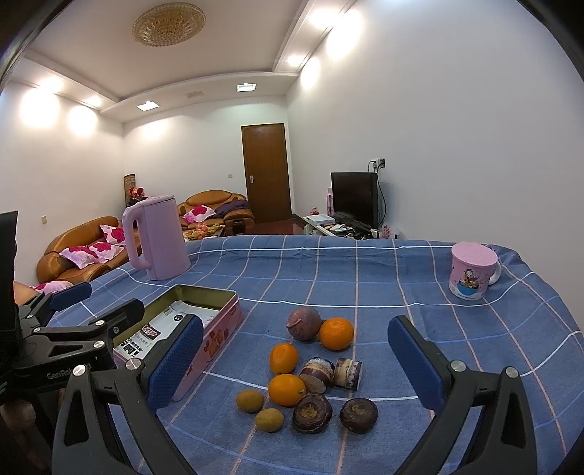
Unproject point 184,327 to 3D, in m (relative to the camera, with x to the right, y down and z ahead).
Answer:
(-0.051, 0.035, 0.091)

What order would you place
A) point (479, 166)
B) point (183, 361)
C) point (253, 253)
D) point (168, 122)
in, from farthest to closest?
point (168, 122)
point (479, 166)
point (253, 253)
point (183, 361)

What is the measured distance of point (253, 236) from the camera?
593 millimetres

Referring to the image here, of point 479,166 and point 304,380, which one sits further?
point 479,166

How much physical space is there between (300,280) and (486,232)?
3.300 ft

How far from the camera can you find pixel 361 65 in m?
1.416

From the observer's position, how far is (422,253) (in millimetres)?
440

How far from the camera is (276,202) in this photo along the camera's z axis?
15.075 ft

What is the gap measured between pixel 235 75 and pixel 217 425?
4.080 meters

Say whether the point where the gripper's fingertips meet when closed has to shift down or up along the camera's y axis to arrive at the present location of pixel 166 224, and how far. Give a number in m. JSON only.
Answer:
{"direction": "up", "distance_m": 0.107}

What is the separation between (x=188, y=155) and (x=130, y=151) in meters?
1.393

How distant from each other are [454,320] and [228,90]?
4590mm

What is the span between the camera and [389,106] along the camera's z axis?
1308 mm

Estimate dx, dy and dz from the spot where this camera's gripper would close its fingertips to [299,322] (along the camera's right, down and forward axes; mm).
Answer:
(5, 55, 152)

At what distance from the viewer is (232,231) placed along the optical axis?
10.847 feet

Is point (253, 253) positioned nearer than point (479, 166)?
Yes

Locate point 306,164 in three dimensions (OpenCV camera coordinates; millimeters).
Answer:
(191, -1420, 3483)

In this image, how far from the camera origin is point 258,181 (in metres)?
4.369

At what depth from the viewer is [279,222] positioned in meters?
4.580

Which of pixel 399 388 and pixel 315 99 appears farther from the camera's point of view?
pixel 315 99

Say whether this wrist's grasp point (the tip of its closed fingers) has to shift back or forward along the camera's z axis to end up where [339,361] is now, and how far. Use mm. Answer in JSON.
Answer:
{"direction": "forward", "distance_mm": 90}

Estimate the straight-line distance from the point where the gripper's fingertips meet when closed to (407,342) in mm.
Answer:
66

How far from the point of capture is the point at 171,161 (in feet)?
12.197

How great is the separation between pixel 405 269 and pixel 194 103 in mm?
4882

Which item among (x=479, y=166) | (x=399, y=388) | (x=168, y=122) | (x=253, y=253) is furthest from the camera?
(x=168, y=122)

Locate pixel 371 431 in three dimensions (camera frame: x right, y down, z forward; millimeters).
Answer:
(73, 172, 154)

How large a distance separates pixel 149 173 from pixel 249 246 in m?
4.446
